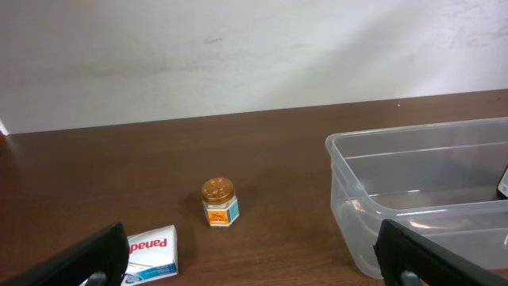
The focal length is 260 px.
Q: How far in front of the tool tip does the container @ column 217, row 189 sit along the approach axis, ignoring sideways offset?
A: approx. 17.9 cm
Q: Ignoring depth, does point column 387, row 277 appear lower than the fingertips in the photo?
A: yes
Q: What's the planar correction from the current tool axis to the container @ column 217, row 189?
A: 4.3 cm to the left / 11.1 cm down
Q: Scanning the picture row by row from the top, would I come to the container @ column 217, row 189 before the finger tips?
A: yes
